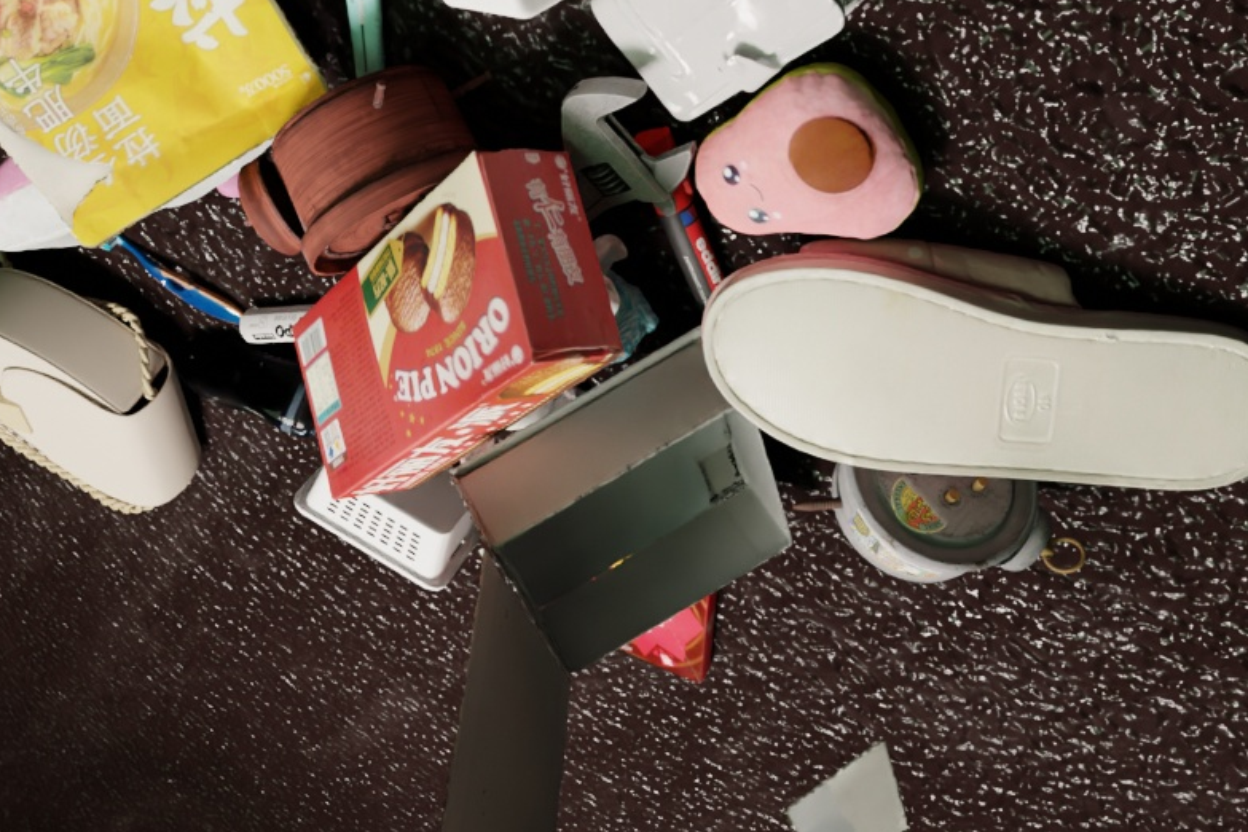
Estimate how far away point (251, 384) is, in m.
1.06
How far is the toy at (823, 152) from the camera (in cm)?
70.2
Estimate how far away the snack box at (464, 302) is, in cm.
79.6
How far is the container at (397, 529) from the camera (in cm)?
106.4
